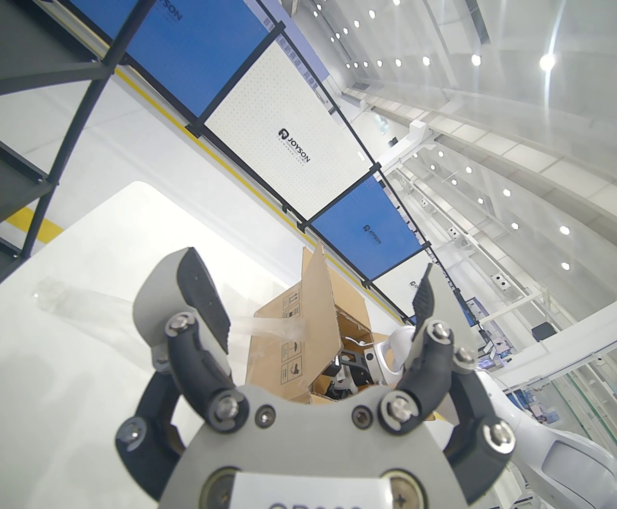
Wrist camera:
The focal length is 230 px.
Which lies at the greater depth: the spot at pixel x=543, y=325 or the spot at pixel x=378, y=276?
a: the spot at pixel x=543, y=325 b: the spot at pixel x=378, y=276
a
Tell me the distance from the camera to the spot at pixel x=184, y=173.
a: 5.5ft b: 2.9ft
a
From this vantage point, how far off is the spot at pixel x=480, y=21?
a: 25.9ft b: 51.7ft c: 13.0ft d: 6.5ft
c
